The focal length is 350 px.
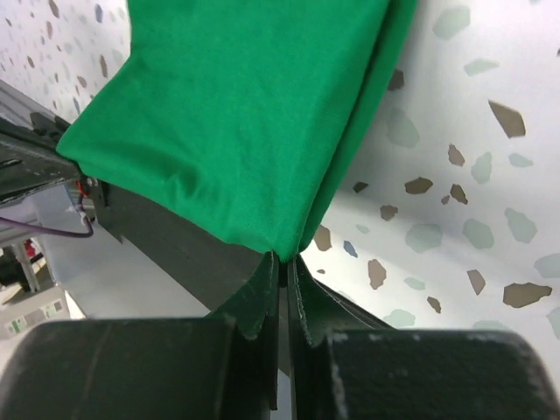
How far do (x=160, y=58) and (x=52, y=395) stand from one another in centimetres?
25.1

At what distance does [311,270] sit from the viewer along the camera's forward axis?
0.795 feet

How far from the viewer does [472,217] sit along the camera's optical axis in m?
0.158

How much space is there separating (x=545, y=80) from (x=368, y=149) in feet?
0.255

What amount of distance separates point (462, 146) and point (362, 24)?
69 mm

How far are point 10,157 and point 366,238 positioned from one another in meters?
0.227

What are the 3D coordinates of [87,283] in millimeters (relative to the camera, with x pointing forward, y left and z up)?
(637, 374, -126)

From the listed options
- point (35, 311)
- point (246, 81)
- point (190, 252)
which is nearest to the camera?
point (246, 81)

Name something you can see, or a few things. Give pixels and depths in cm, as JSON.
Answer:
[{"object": "green t-shirt", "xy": [254, 122], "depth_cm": 19.9}]

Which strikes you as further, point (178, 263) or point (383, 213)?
point (178, 263)

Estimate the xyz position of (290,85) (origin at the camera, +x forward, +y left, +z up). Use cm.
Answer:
(18.2, -0.2, 6.9)

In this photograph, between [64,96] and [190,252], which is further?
[64,96]

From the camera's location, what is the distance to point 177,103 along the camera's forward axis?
0.229 meters

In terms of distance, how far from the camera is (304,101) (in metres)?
0.175

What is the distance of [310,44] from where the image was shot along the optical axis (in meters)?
0.170

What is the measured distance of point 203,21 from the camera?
21.1 cm

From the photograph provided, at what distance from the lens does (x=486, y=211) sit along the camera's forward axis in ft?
0.504

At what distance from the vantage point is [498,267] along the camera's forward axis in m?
0.159
